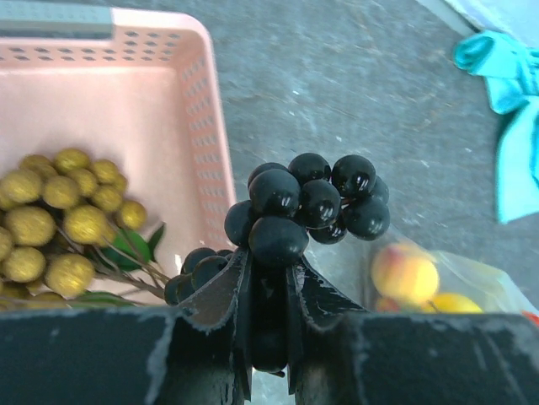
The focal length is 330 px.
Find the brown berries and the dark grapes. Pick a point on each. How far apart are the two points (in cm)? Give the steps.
Brown berries: at (87, 224), depth ≈ 23.3 cm
Dark grapes: at (310, 202), depth ≈ 11.9 cm
Difference in the image plane ≈ 14.8 cm
Depth difference = 23.3 − 11.9 = 11.4 cm
Distance = √(difference in the image plane² + depth difference²) = √(14.8² + 11.4²) = 18.7 cm
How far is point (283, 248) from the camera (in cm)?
10.8
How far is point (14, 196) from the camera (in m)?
0.217
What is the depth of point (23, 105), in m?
0.258
